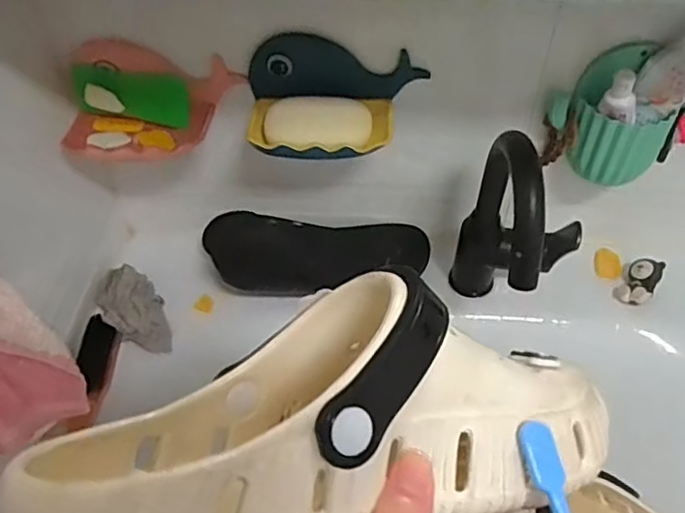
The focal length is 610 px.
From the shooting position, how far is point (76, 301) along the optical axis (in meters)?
0.607

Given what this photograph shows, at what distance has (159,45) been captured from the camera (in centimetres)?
62.8

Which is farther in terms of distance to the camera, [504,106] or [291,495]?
[504,106]

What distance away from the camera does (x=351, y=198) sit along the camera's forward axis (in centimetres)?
69.3

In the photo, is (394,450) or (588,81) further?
(588,81)

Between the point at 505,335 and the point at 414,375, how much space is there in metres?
0.458

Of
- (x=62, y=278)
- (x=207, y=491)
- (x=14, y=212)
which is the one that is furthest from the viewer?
(x=62, y=278)

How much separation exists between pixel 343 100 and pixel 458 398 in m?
0.385

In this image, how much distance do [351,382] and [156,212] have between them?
1.759 ft

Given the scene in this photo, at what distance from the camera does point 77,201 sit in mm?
596

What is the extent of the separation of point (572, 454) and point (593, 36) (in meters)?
0.420

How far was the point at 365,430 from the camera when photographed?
7.90 inches

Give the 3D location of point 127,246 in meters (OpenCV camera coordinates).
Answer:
(-0.237, -0.011, 0.682)

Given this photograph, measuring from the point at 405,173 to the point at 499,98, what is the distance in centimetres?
12.9

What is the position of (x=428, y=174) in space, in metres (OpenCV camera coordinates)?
(0.097, -0.092, 0.677)

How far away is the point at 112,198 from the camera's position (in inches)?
25.31

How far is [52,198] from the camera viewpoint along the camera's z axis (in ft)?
1.857

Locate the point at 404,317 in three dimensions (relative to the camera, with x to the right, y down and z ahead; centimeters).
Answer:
(2.2, 2.2, 21.8)

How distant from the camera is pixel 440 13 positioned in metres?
0.629

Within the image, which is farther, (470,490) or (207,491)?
(470,490)

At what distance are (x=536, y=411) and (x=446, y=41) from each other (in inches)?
19.33

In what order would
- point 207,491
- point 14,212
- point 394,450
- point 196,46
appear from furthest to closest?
point 196,46 → point 14,212 → point 394,450 → point 207,491

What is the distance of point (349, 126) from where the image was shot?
541 millimetres
